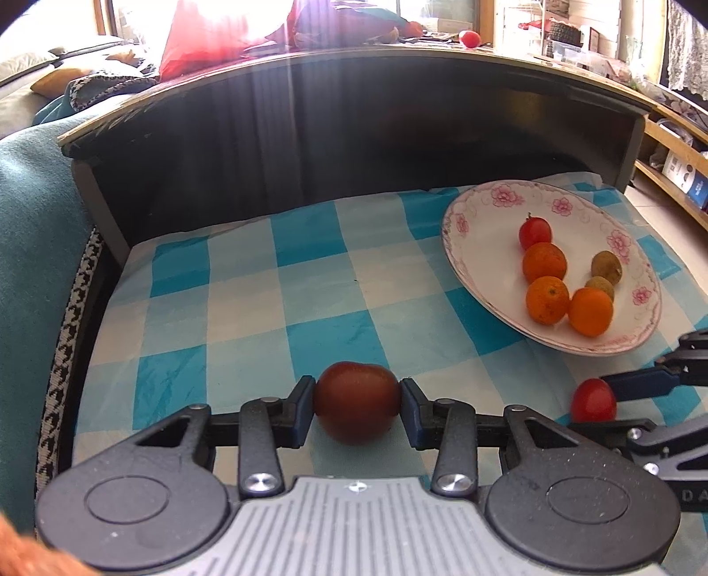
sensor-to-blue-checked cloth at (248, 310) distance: 8.7 in
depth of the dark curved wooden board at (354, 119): 8.9 in
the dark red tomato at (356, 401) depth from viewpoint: 5.1 in
